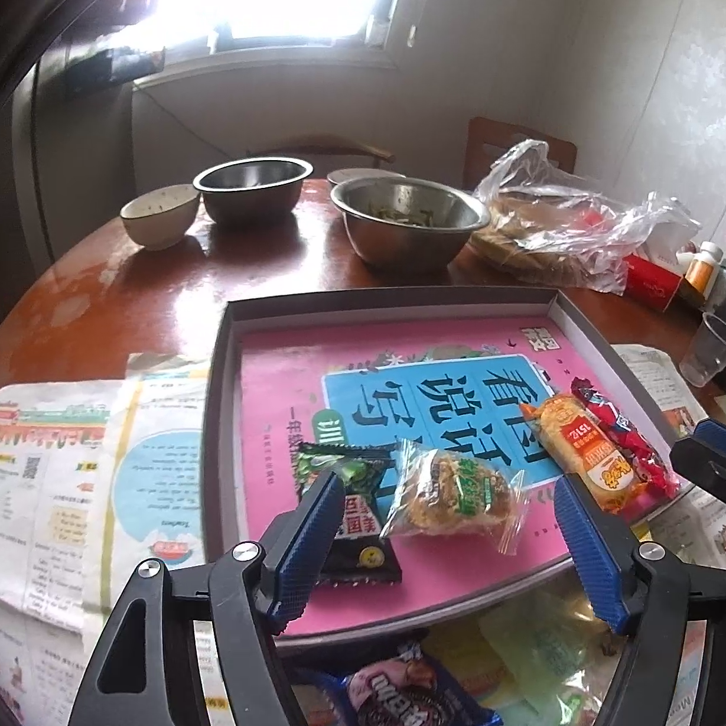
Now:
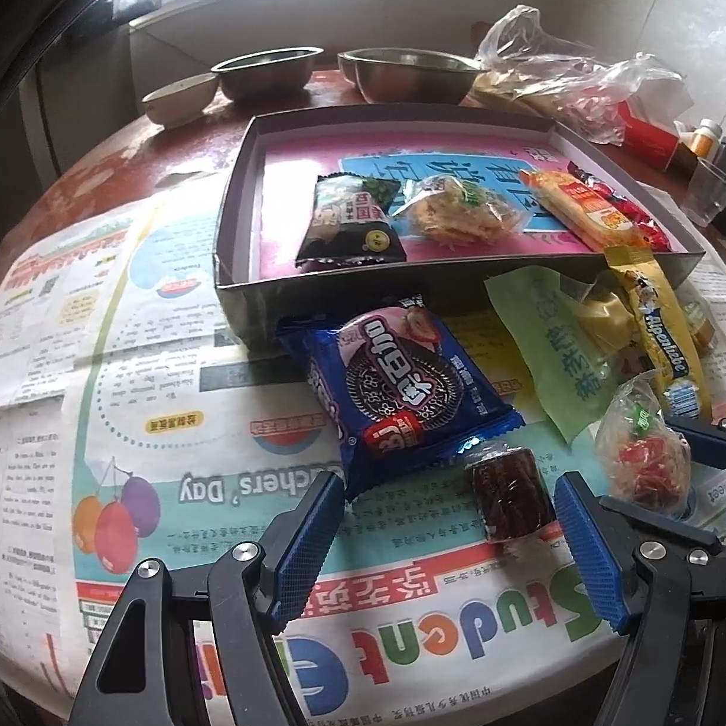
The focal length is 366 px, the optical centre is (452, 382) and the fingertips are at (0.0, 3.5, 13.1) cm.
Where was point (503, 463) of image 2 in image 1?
out of view
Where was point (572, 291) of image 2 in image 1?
[560, 597]
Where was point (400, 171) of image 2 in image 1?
[390, 402]
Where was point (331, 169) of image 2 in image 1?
[314, 394]
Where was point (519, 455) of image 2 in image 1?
out of view
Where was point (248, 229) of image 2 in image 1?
[231, 483]
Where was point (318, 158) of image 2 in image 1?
[298, 364]
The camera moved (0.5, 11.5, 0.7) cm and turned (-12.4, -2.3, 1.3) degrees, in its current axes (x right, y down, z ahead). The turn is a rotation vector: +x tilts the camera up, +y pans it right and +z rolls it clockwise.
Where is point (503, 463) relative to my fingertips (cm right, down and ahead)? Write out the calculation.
Match in image 1: out of view, so can't triangulate
Estimated depth ≈ 12.4 cm
Right of the camera = (x − centre x) × depth ÷ focal length = (503 − 452) × 12.4 ÷ 366 = 1.7 cm
Down from the camera = (y − centre y) × depth ÷ focal length = (463 − 382) × 12.4 ÷ 366 = 2.7 cm
Offset = (right, down, depth) − fingertips = (1.7, 2.7, 12.4) − (0.0, 3.5, 13.1) = (1.7, -0.8, -0.7) cm
Between the fingers? yes
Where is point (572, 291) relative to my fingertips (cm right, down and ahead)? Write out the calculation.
Match in image 1: (560, 597)
Lens distortion: too large to triangulate
Estimated depth ≈ 16.5 cm
Right of the camera ≈ 5.7 cm
Down from the camera ≈ -4.4 cm
Offset = (right, down, depth) − fingertips = (5.7, -4.4, 16.5) − (0.0, 3.5, 13.1) = (5.7, -7.9, 3.4) cm
Between the fingers? no
